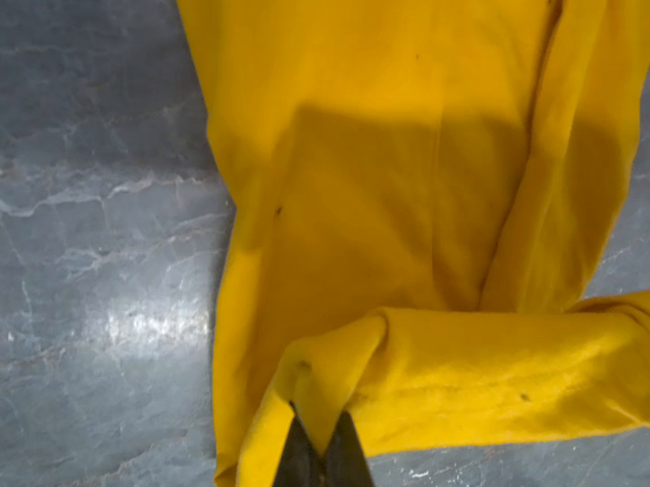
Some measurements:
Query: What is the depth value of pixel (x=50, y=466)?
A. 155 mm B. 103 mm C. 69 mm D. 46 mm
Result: A
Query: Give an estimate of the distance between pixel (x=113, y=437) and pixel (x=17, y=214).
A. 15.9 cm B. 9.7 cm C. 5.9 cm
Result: B
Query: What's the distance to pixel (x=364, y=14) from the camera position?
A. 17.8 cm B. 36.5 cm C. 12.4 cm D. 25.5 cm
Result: C
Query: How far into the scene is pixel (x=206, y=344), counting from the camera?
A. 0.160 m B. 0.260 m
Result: A
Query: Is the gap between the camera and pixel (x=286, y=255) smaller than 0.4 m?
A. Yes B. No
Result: A
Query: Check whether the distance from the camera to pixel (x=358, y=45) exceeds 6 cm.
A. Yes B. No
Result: A
